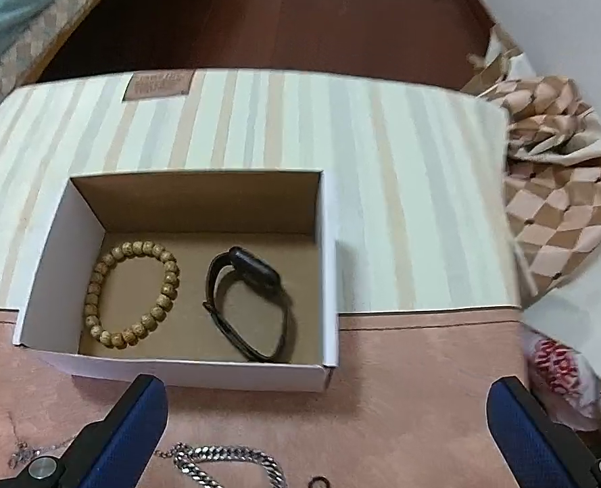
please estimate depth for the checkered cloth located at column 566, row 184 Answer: That's 0.630 meters.
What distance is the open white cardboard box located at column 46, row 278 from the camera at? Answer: 0.227 meters or so.
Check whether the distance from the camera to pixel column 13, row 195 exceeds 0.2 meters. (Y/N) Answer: Y.
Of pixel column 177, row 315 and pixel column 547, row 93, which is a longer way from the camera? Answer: Pixel column 547, row 93 lies farther out.
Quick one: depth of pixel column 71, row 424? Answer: Around 0.237 meters.
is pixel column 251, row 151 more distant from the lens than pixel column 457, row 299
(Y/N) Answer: Y.
